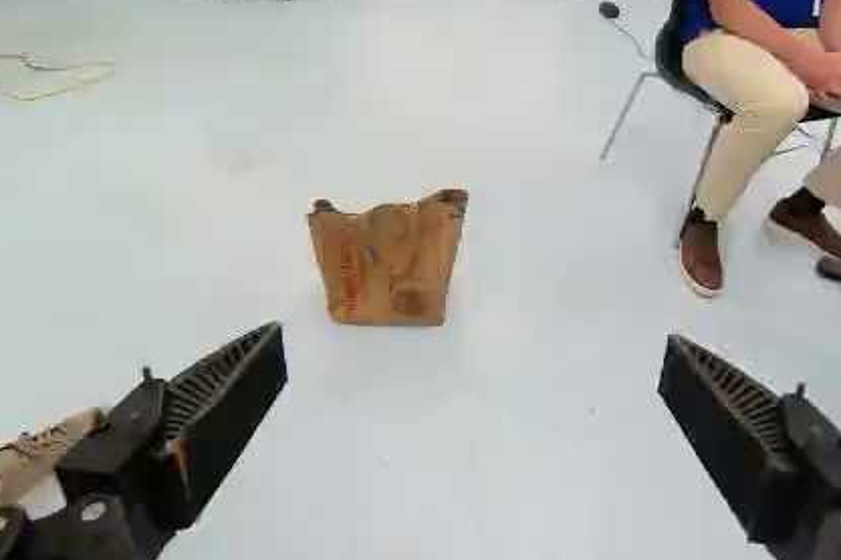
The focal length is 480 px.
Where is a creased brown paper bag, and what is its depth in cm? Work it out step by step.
Pixel: (390, 266)
Opposite edges: (315, 257), (454, 257)
Apparent size = 454 − 315 = 139 px
Actual size ≈ 30.5 cm
Depth = focal length × actual size ÷ apparent size = 480 × 30.5 ÷ 139 = 105.3 cm
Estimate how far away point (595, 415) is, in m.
1.006
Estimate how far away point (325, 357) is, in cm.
109.1
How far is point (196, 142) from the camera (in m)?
1.762
